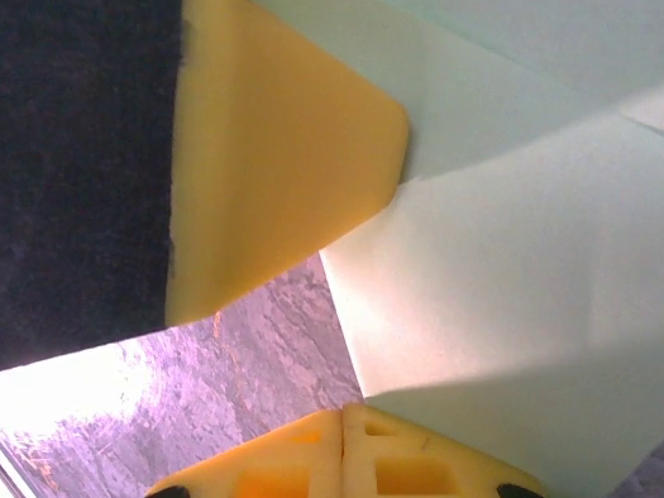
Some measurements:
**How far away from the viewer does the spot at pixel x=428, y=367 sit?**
8.3 centimetres.

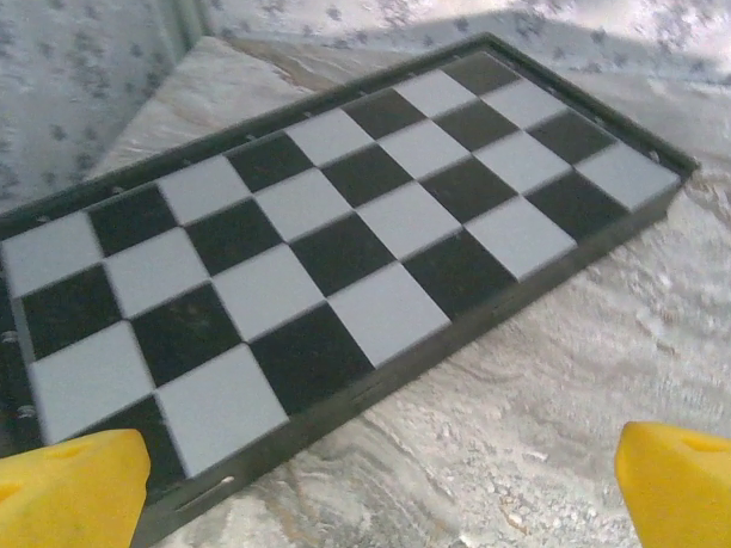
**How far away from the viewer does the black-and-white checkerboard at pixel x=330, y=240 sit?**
23.4 centimetres.

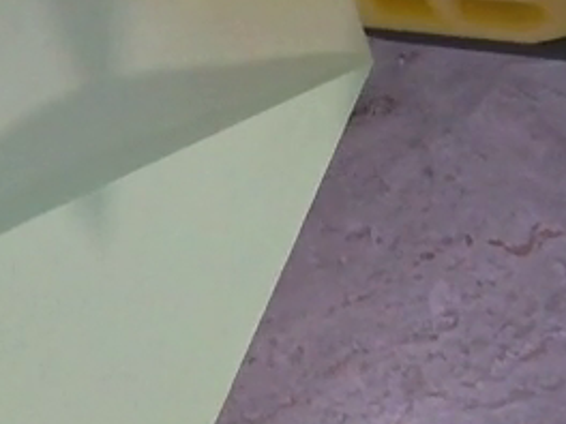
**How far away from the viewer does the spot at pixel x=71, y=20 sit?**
12.0 centimetres.

